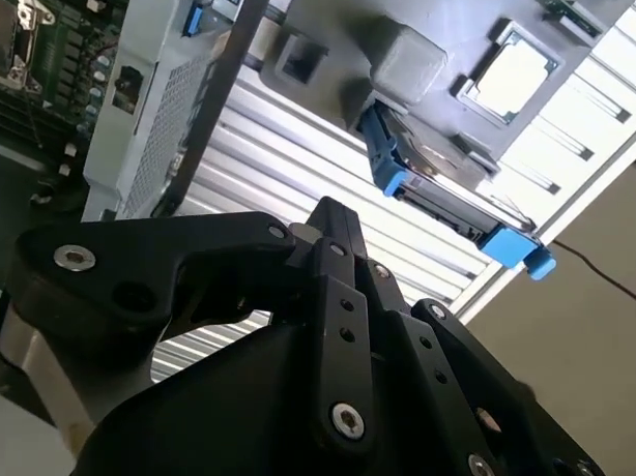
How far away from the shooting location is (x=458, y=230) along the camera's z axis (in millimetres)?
232

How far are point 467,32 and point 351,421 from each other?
324mm

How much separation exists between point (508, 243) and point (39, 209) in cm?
33.3

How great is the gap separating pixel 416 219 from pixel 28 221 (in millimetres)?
328

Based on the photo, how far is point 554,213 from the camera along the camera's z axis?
0.399 m

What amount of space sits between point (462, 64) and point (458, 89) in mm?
19

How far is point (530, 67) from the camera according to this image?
307 millimetres

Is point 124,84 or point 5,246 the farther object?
point 5,246

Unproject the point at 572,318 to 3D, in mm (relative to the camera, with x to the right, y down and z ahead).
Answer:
(956, 302, 1525)

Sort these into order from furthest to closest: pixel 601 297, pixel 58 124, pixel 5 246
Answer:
pixel 601 297
pixel 58 124
pixel 5 246

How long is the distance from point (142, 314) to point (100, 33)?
31.1 cm

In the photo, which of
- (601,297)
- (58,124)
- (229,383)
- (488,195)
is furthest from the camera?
(601,297)

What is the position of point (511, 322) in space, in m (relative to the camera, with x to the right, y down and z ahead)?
(0.731, 0.320, 1.542)

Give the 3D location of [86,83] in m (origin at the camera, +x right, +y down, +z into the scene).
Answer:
(-0.180, -0.121, 0.316)

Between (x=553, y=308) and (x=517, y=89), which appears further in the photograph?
(x=553, y=308)

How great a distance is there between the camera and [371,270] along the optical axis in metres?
0.121

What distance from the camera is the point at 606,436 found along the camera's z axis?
193.8 centimetres

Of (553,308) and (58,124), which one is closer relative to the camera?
(58,124)

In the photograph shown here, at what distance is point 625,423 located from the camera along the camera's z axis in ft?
6.194

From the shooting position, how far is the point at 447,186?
219 millimetres

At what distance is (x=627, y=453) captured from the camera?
203.0cm

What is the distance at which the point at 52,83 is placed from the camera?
317 mm
